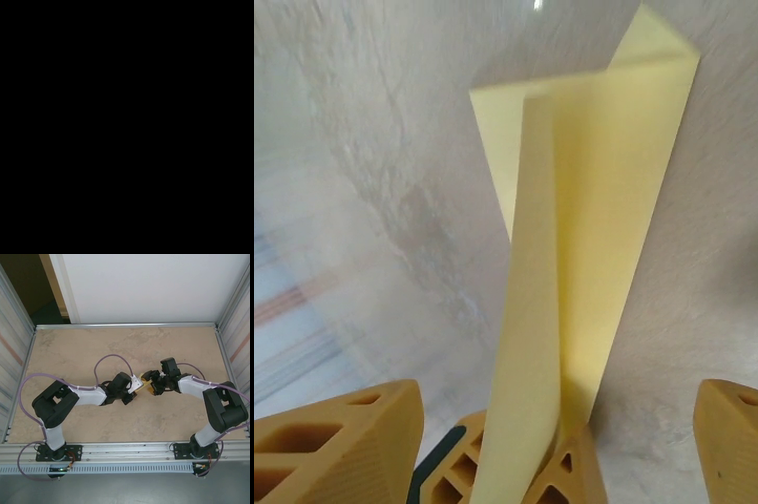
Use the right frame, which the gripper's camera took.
Input: How far apart are the jaw tips and the plane at pixel [590, 210]? No need to be exact.
Output: around 2 in
